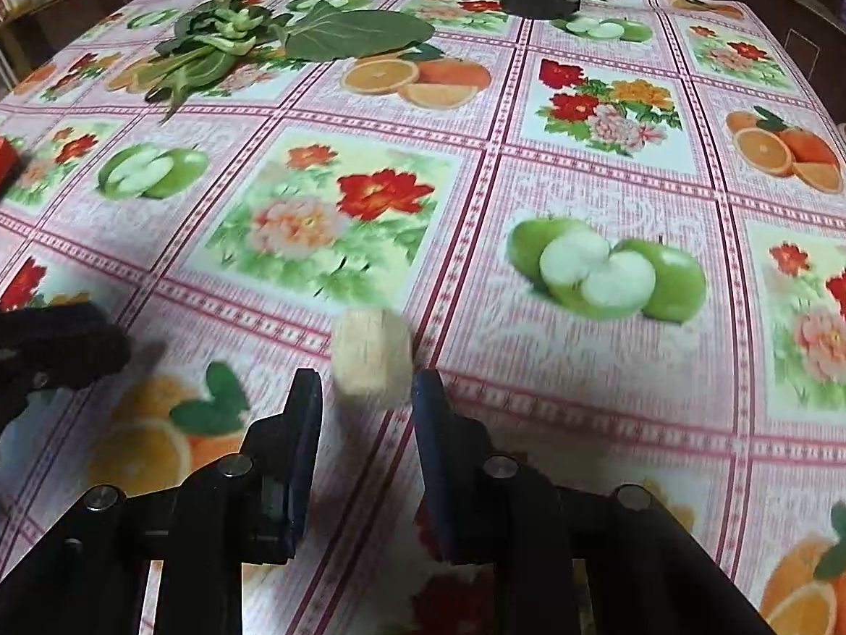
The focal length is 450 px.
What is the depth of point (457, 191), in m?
0.19
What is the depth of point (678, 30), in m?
0.26
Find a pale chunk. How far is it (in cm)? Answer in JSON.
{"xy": [371, 360], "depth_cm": 13.2}
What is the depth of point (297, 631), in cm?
9.7
